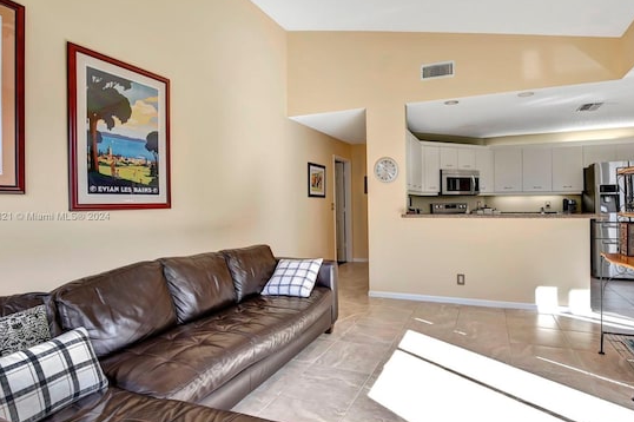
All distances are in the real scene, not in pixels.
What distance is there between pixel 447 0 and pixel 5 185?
143 inches

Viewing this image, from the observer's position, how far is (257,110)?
4195mm

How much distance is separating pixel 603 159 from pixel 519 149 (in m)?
1.27

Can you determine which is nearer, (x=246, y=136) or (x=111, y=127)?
(x=111, y=127)

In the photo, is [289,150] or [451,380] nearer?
[451,380]

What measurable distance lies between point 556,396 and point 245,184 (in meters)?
3.29

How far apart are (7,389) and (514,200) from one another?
6.97 meters

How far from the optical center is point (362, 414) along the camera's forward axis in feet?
6.17

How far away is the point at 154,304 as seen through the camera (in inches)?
81.9

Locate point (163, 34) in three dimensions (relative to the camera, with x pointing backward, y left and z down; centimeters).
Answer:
(-301, 127, -146)

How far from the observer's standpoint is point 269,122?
443 centimetres

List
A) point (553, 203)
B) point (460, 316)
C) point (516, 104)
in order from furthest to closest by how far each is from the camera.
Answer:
point (553, 203) > point (516, 104) > point (460, 316)

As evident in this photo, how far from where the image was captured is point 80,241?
242 cm

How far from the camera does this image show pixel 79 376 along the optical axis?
4.62 ft

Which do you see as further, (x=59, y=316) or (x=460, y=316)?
(x=460, y=316)

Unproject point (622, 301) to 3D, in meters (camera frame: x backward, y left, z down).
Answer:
(-3.88, -3.58, 1.06)

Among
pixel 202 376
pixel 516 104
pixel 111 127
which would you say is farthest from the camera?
pixel 516 104

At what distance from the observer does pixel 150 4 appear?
9.46 feet

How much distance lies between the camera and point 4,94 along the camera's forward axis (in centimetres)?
203

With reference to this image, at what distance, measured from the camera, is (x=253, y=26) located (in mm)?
4119

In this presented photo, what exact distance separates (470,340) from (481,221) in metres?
1.55

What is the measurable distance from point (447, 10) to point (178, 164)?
2.93m

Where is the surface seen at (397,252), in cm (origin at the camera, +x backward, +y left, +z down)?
(-427, -100, 52)
